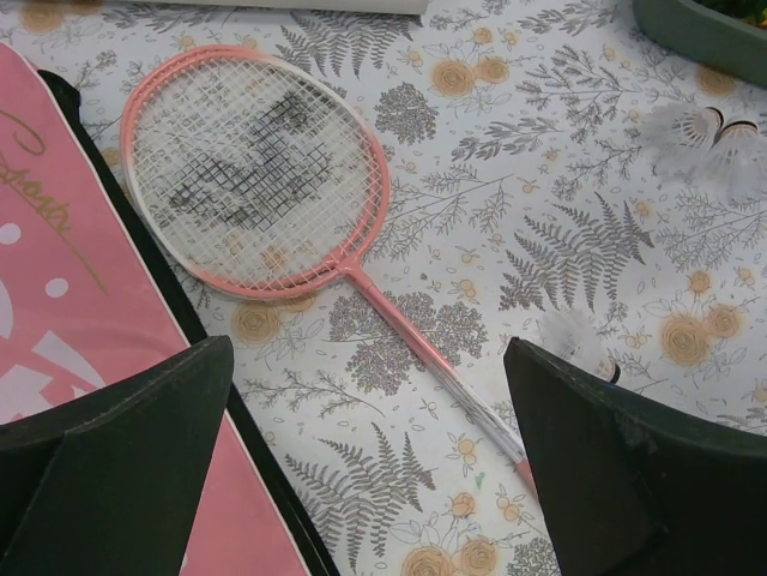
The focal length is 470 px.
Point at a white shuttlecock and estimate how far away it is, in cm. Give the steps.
Position in the image: (680, 132)
Edge pixels: (641, 135), (714, 142)
Size in pixels = √((714 − 641)² + (142 − 135)²) = 73 px
True size ≈ 6.8 cm
Depth = focal length × true size ÷ size in pixels = 470 × 6.8 ÷ 73 = 43.8 cm
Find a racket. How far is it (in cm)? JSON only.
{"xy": [257, 177], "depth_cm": 41.0}
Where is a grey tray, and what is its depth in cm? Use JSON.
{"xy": [699, 33], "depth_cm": 42.0}
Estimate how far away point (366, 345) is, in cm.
38.7
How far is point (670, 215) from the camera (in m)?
0.426
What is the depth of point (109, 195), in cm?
37.4
